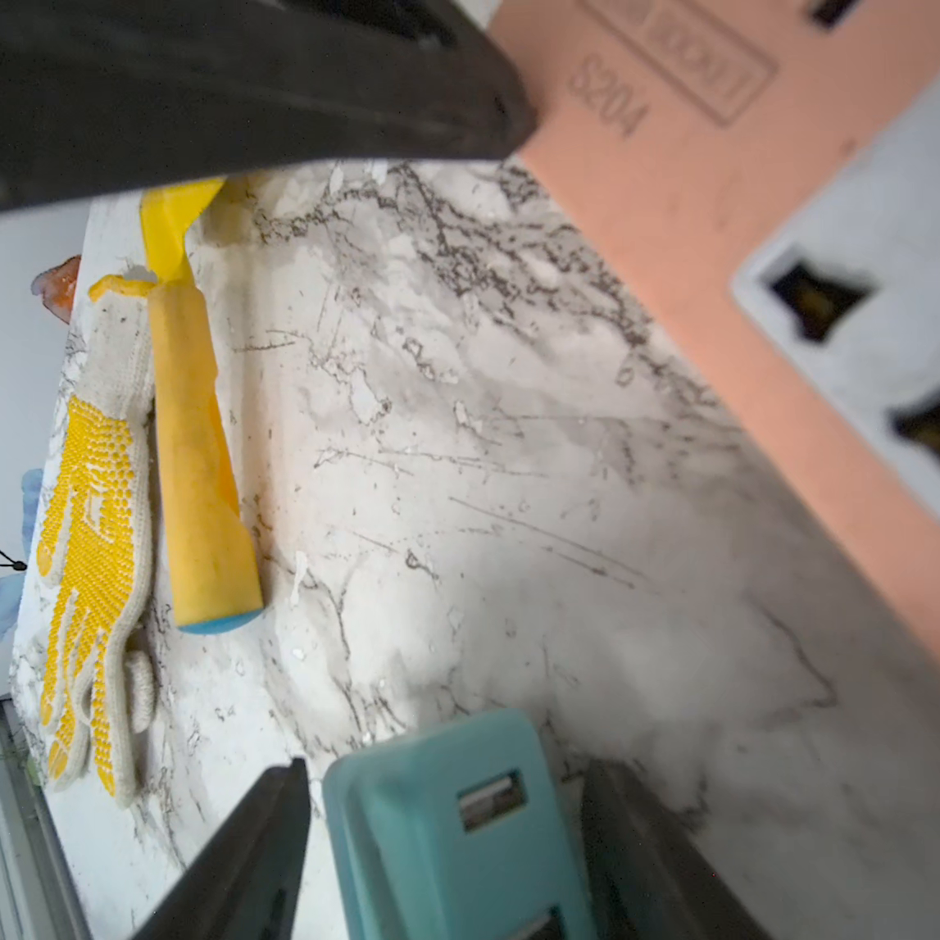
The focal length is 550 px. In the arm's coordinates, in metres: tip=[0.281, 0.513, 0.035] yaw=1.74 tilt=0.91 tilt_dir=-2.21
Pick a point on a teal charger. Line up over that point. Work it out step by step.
Teal charger: pixel (461, 886)
Where the gripper would land: (433, 802)
Offset right in the picture ≈ 0.011 m
Offset up in the picture ≈ -0.007 m
Picture right, in the arm's axes = (cos(yaw), sin(yaw)) = (cos(1.74), sin(1.74)) = (-0.168, 0.986)
Picture up, in the arm's axes = (-sin(yaw), cos(yaw)) = (-0.986, -0.168)
Move = offset right × picture right + offset up × picture up = 0.011 × (-0.168, 0.986) + (-0.007) × (-0.986, -0.168) = (0.005, 0.012) m
Target = tip + move = (0.281, 0.513) + (0.005, 0.012) = (0.286, 0.525) m
Length of the move = √(0.005² + 0.012²) = 0.013 m
Lined up before the move (within 0.02 m)? 0.013 < 0.02, so yes
